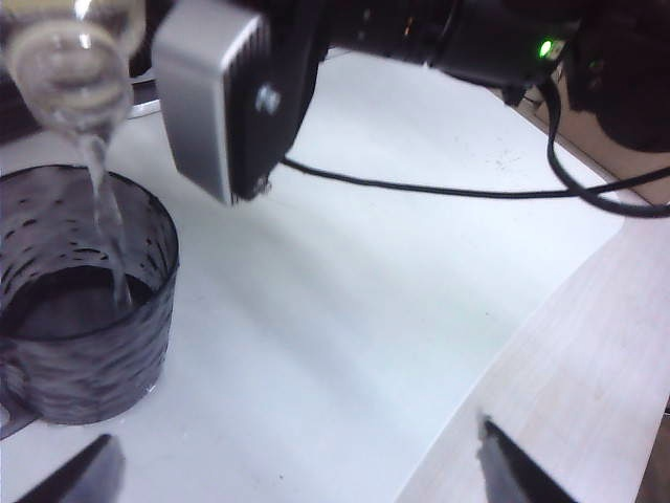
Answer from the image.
Can you tell me the distance from the gripper's fingers to the dark cup?
0.130m
